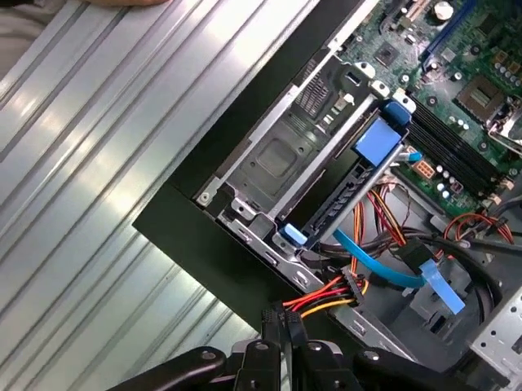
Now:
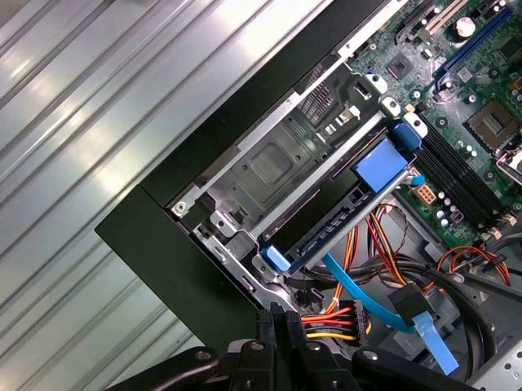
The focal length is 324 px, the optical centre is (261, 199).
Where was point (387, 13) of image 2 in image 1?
[368, 6]
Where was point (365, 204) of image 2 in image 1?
[368, 179]
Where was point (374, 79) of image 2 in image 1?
[363, 66]
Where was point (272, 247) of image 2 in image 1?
[288, 225]
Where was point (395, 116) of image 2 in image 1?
[385, 96]
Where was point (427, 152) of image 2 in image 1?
[421, 130]
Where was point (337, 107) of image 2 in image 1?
[332, 97]
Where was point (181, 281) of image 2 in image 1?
[212, 262]
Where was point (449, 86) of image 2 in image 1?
[434, 67]
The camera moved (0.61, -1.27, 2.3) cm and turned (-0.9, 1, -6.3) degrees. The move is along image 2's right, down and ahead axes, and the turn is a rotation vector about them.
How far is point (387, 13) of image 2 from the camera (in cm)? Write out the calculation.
Same point in image 1: (368, 6)
Lens distortion: small
Without the rotation = (368, 6) rotated by (0.9, -1, 6.3) degrees = (384, 13)
Disparity in x = 384 − 387 = -3 px, too small to triangulate
Depth by eye ≈ 17.9 cm
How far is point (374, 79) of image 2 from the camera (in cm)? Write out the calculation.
Same point in image 1: (363, 66)
Lens distortion: small
Without the rotation = (363, 66) rotated by (0.9, -1, 6.3) degrees = (372, 73)
Disparity in y = 73 − 79 = -6 px, too small to triangulate
Depth by eye ≈ 19.1 cm
